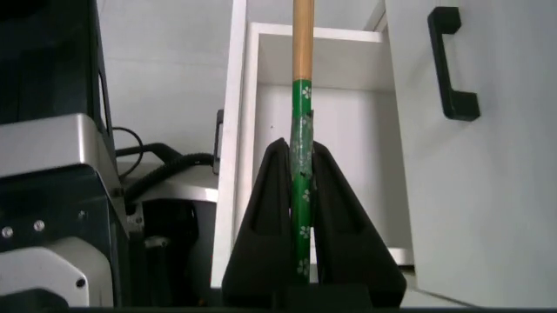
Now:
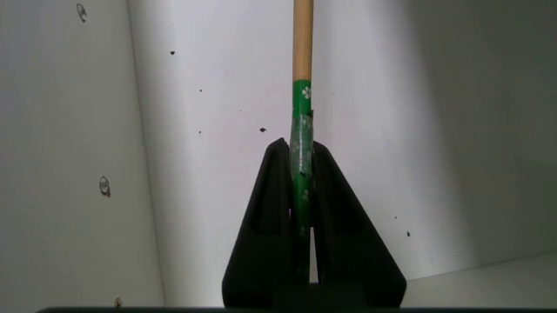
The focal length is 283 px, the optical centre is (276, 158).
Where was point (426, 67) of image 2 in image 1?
[380, 153]
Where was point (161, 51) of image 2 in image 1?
[267, 124]
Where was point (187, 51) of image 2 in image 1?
[278, 126]
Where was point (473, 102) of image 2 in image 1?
[398, 172]
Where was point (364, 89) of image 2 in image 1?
[352, 158]
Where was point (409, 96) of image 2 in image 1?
[371, 164]
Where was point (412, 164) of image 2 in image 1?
[367, 194]
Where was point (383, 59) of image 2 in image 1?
[362, 147]
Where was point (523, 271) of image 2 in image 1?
[405, 246]
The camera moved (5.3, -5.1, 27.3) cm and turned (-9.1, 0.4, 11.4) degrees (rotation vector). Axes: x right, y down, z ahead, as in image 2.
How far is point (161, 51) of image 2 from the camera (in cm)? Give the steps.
In image 1: (267, 124)
Lens distortion: small
With the camera's turn undone = (267, 124) rotated by (9.1, -0.4, -11.4) degrees = (253, 80)
Disparity in x = 253 − 161 = 92 px
Pixels from centre = 253 − 276 = -23 px
Depth = (focal length × move right − pixels from centre × move ahead) / disparity = (283 × 5.3 − (-23) × 27.3) / 92 = (1499.9 − (-627.9)) / 92 = 2127.8 / 92 = 23.1 cm
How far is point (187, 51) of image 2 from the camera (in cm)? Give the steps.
In image 1: (278, 126)
Lens distortion: small
With the camera's turn undone = (278, 126) rotated by (9.1, -0.4, -11.4) degrees = (265, 80)
Disparity in x = 265 − 187 = 78 px
Pixels from centre = 265 − 276 = -11 px
Depth = (focal length × move right − pixels from centre × move ahead) / disparity = (283 × 5.3 − (-11) × 27.3) / 78 = (1499.9 − (-300.3)) / 78 = 1800.2 / 78 = 23.1 cm
